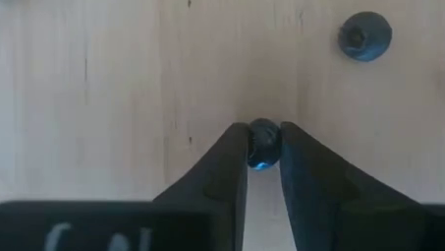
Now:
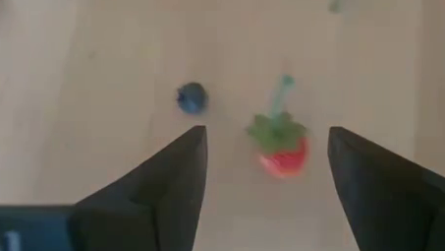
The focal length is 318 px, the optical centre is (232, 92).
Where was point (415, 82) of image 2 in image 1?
out of view
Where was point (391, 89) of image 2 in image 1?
out of view
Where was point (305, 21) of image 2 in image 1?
out of view
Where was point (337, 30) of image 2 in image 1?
out of view
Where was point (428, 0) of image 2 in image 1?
out of view
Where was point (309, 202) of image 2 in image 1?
out of view
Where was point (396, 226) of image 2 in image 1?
on the gripper
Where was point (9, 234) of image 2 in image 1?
on the gripper
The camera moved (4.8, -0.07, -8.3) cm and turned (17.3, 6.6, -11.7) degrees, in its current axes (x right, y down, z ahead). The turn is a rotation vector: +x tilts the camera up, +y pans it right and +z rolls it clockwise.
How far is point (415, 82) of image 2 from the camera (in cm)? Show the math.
Same point in image 1: out of view, so can't triangulate
Depth by eye ≈ 17.4 cm
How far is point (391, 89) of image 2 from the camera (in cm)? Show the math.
Same point in image 1: out of view, so can't triangulate
Depth by eye ≈ 17.2 cm
